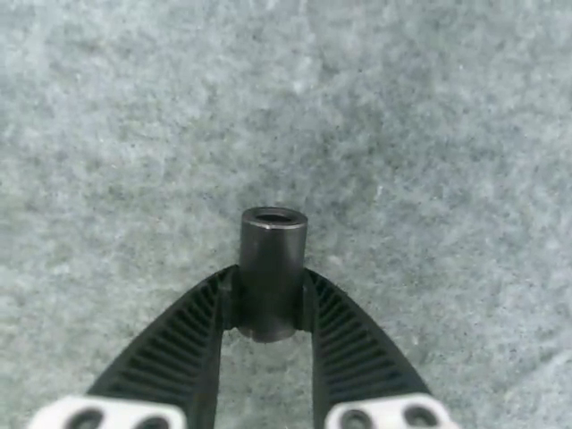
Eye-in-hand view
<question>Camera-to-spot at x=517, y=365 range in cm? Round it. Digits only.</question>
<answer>14</answer>
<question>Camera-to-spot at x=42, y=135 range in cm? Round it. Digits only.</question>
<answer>12</answer>
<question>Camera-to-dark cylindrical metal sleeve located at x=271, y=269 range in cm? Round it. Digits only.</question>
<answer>11</answer>
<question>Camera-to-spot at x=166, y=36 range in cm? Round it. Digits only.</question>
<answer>12</answer>
